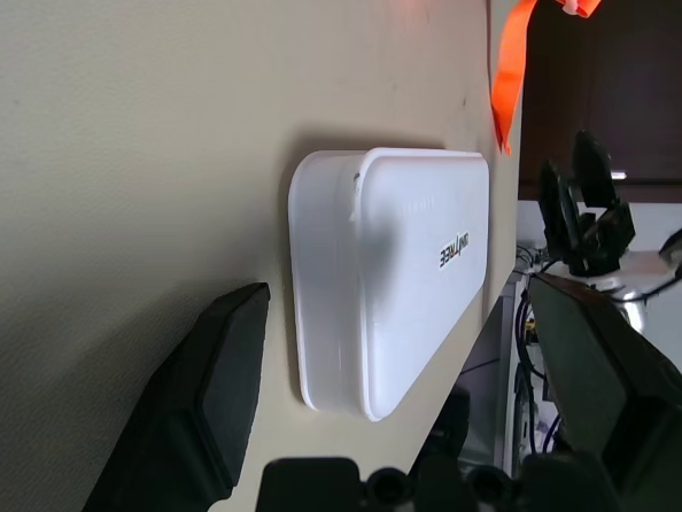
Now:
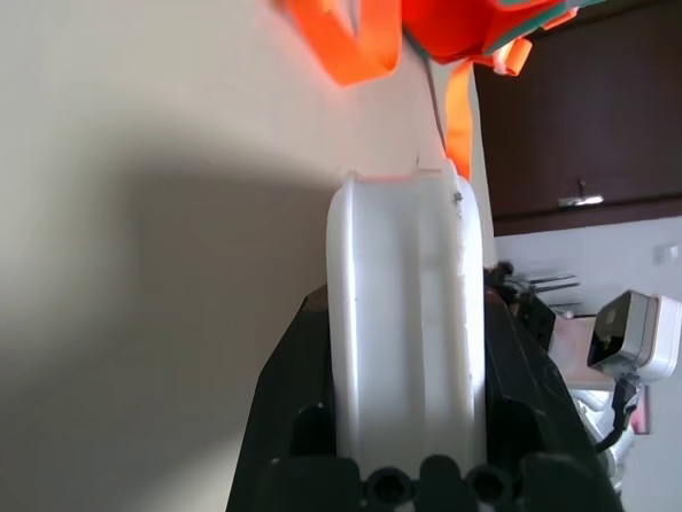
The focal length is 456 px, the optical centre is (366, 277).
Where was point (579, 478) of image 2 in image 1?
on the gripper
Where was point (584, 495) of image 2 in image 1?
on the gripper
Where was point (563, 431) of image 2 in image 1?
on the gripper
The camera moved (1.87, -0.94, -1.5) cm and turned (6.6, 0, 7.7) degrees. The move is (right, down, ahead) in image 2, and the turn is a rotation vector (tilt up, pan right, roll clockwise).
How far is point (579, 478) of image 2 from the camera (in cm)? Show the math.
Same point in image 1: it moves with the camera, so can't triangulate
Depth by eye: about 6.2 cm
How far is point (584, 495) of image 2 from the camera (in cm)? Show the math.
Same point in image 1: it moves with the camera, so can't triangulate
Depth by eye: about 6.0 cm
